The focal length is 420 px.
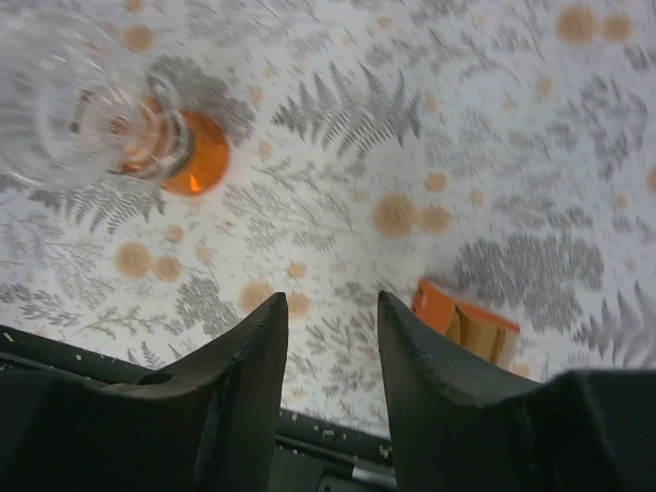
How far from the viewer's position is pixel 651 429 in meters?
0.03

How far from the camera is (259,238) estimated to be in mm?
449

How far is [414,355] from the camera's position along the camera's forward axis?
0.288 ft

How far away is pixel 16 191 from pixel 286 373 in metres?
0.36

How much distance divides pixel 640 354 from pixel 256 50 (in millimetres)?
514

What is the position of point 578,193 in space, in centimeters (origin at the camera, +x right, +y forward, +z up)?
(25.8, 42.2, 5.4)

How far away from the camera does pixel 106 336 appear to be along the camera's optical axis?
0.47 meters

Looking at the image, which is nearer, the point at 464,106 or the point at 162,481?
the point at 162,481

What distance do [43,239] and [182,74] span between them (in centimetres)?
24.2

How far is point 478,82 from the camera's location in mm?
423

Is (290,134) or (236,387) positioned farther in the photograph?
(290,134)

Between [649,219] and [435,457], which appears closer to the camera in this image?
[435,457]

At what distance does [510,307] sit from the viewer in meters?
0.43

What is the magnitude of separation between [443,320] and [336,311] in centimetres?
14.4

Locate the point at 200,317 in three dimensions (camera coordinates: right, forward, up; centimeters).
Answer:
(-14.0, 46.0, -7.9)

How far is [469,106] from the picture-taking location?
1.395 feet

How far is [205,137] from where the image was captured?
398 millimetres
